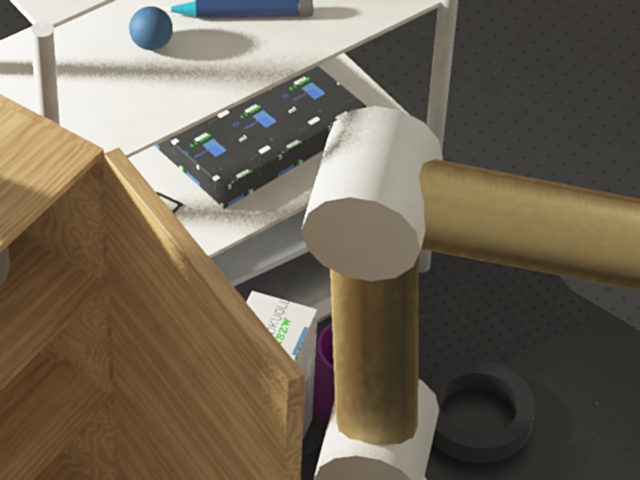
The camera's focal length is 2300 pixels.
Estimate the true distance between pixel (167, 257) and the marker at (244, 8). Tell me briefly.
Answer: Roughly 0.48 metres in a straight line.
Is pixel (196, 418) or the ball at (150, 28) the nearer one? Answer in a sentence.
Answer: Pixel (196, 418) is closest.
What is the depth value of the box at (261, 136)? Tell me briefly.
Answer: Somewhere near 2.21 metres.
